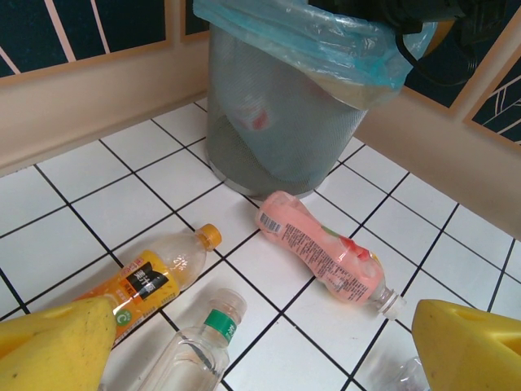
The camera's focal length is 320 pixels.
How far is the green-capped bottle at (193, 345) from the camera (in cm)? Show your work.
Actual span ≈ 6.5 cm
Edge pixels: (175, 334), (227, 366)
Span in pixels = √((227 - 175)² + (366 - 334)²) = 61 px
Depth = focal length × actual span / span in pixels = 320 × 6.5 / 61 = 34.1 cm
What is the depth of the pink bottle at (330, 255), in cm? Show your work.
Actual span ≈ 20.1 cm
Edge pixels: (266, 200), (397, 313)
Span in pixels = √((397 - 266)² + (313 - 200)²) = 173 px
Depth = focal length × actual span / span in pixels = 320 × 20.1 / 173 = 37.2 cm
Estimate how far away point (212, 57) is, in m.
0.385
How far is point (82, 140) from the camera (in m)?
0.518
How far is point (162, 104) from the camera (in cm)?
63.6
